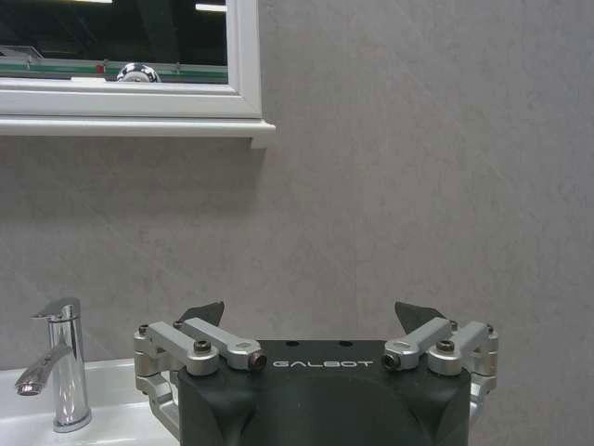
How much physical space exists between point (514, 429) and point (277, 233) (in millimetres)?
659

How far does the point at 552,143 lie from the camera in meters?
0.77

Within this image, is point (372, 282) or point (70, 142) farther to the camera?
point (372, 282)

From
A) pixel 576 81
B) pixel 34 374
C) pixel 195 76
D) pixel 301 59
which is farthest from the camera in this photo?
pixel 576 81

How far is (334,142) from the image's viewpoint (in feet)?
2.24

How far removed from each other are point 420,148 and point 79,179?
0.62 meters

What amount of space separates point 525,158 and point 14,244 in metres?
0.98

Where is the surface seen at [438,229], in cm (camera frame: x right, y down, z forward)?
(29.2, 0.7, 72.6)

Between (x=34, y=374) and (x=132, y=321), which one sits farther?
(x=132, y=321)

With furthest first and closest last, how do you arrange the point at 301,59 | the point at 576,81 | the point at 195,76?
the point at 576,81 > the point at 301,59 > the point at 195,76

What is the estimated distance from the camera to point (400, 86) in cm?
70.6

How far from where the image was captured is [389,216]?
0.71 metres

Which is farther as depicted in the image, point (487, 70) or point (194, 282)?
point (487, 70)

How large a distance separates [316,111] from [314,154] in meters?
0.08

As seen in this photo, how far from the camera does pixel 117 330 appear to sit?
62.1 centimetres

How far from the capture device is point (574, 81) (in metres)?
0.78

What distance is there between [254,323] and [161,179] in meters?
0.31

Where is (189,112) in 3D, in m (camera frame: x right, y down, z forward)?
(-0.151, -0.165, 0.530)

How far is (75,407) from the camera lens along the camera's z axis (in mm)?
537

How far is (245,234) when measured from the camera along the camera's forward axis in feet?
2.15

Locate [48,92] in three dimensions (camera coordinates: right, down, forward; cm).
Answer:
(-33.9, -18.5, 49.9)

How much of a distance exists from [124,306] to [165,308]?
68 mm

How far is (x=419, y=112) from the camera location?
2.344 ft
